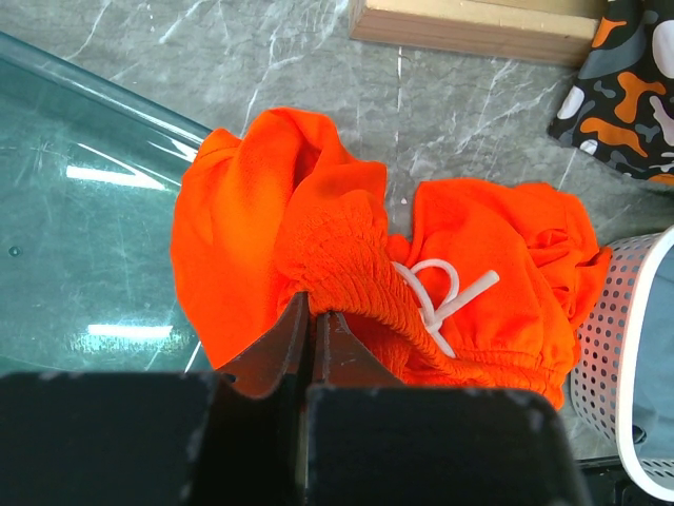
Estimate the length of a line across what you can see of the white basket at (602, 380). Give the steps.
Actual size ≈ 18.7 cm
Edge pixels: (622, 240), (622, 461)
Size in the image = 461 − 240 = 221 px
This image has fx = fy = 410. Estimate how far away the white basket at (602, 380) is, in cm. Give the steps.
Depth = focal length × actual size / size in the image = 410 × 18.7 / 221 = 34.7 cm
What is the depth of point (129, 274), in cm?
31.6
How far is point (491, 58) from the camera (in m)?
0.37
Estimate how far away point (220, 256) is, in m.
0.24
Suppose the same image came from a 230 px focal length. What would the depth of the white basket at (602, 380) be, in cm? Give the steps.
Depth = focal length × actual size / size in the image = 230 × 18.7 / 221 = 19.5 cm
